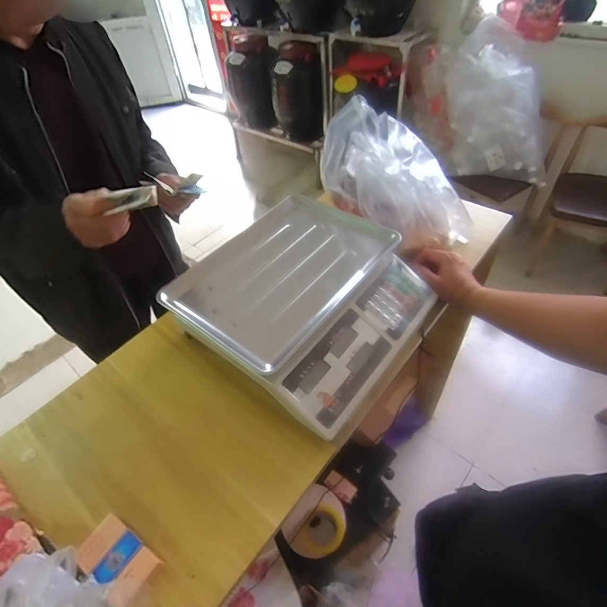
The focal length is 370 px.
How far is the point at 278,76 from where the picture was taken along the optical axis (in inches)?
91.57

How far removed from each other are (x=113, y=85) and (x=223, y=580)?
0.914 meters

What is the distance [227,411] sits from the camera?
556 mm

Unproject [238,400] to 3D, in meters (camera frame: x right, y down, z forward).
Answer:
(-0.098, 0.147, 0.567)

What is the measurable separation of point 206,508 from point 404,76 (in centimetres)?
221.7

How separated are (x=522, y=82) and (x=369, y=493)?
1.854 metres

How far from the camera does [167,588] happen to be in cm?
41.6

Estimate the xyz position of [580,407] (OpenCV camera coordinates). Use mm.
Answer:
(1101, 414, 1487)

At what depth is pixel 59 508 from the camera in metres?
0.485

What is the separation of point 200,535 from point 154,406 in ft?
0.650

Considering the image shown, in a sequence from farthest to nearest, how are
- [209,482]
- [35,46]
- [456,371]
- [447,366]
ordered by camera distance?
[456,371] > [447,366] > [35,46] > [209,482]

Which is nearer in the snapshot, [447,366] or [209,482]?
[209,482]

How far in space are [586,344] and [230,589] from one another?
491 mm

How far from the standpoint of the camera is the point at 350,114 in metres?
0.616

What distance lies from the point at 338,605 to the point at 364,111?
1.143m

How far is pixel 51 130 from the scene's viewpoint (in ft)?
2.207

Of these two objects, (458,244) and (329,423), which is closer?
(329,423)

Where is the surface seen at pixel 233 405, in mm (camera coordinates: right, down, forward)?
(-106, 153, 563)

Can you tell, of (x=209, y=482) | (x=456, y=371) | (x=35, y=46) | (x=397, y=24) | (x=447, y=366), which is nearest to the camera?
(x=209, y=482)

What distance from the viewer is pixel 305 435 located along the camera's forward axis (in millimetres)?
525

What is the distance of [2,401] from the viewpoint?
1592mm

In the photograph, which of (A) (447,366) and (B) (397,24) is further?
(B) (397,24)

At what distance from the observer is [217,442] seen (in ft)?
1.720
